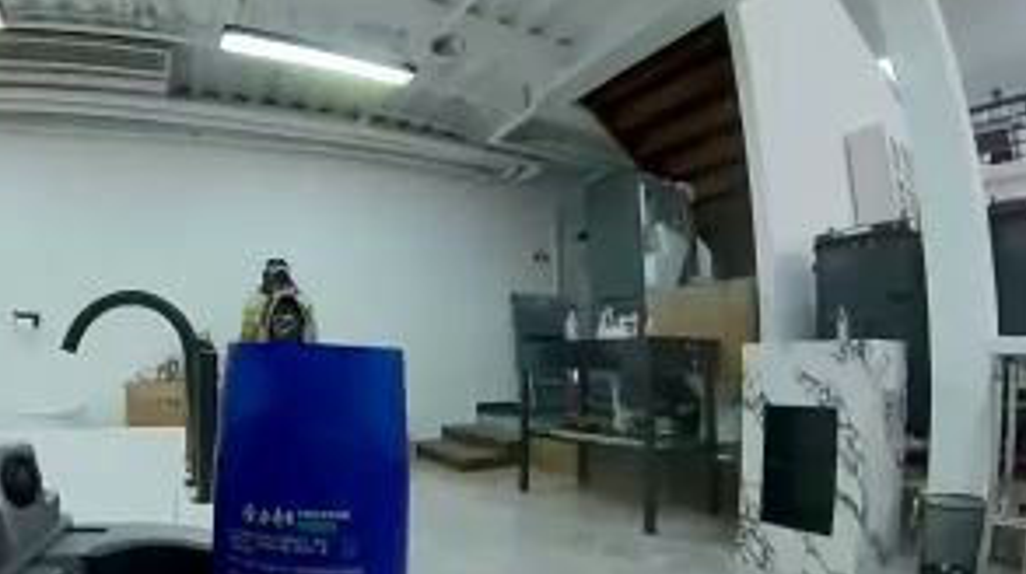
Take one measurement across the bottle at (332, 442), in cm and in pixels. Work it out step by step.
Real size ~ 5.2 cm
Edges: (218, 442), (407, 442)
Size in pixels = 407 - 218 = 189 px
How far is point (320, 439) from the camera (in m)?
0.132
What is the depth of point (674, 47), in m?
2.950
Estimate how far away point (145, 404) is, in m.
2.884
